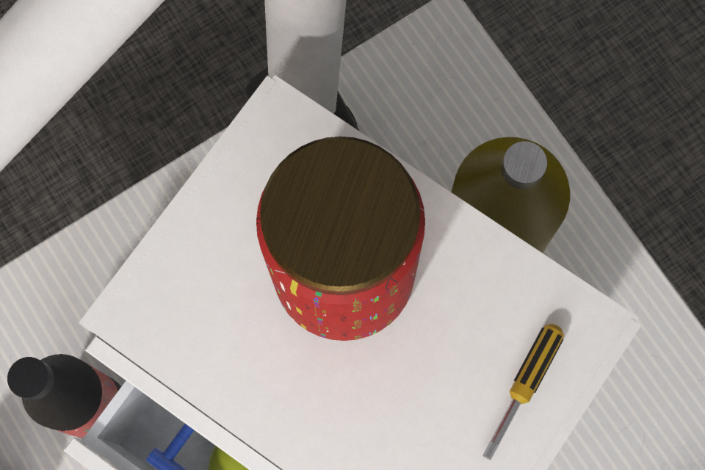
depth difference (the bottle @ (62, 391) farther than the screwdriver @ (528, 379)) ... 19 centimeters.
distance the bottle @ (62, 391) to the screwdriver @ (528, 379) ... 38 centimeters.
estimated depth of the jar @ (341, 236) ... 62 centimeters.
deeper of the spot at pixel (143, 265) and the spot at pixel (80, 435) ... The spot at pixel (80, 435).
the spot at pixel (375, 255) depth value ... 61 centimeters.
